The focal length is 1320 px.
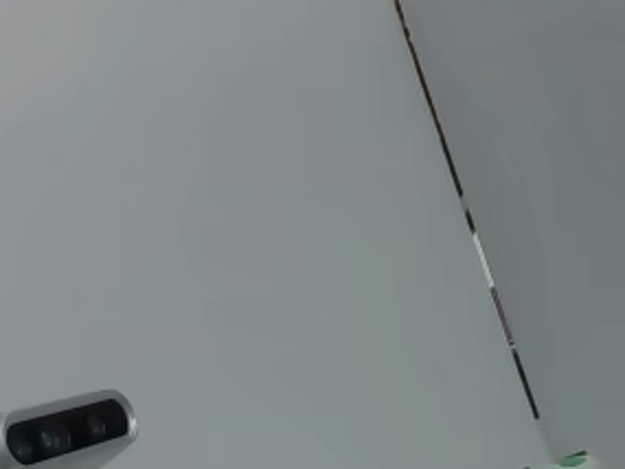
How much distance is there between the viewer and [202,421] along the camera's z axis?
0.929 metres

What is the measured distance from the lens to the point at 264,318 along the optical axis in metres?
0.954

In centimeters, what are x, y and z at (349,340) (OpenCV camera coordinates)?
(2.7, 7.8, 97.4)

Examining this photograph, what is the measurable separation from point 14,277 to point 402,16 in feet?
1.161

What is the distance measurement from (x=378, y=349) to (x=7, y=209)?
283mm

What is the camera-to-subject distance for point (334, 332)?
0.971 m

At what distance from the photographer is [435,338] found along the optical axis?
0.996 meters

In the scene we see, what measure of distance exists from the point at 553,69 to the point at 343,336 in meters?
0.250

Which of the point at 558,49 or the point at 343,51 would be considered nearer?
the point at 558,49

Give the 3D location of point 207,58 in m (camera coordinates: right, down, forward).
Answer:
(-0.076, -0.127, 0.968)

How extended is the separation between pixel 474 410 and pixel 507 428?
0.030m

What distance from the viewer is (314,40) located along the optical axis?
0.998 metres

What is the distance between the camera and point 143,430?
0.914 meters

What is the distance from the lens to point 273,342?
95.3 centimetres

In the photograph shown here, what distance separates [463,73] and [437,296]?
169mm

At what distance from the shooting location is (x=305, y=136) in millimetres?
984

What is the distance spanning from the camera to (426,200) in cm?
100.9

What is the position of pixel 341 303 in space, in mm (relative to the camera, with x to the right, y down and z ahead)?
(21, 51, 975)

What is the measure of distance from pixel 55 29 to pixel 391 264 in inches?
11.53
